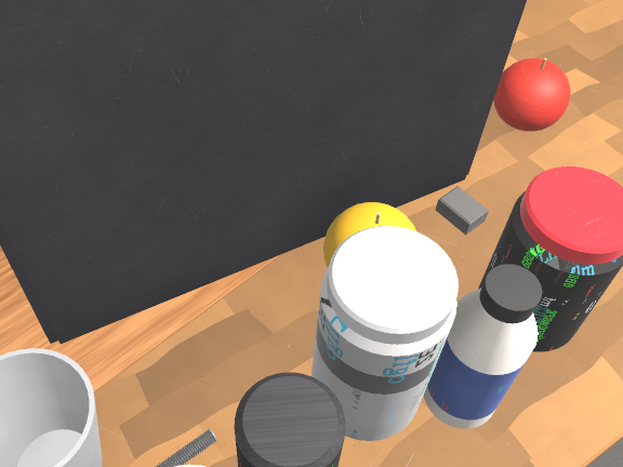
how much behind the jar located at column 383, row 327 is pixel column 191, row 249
13.5 centimeters behind.
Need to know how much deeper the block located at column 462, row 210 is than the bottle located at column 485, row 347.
Just about 17.2 centimeters.
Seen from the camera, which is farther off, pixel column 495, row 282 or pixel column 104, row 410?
Pixel column 104, row 410, it's more distant.
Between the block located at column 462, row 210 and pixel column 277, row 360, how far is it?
roughly 19.3 centimeters
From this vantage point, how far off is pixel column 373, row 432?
Close to 45.3 centimeters.
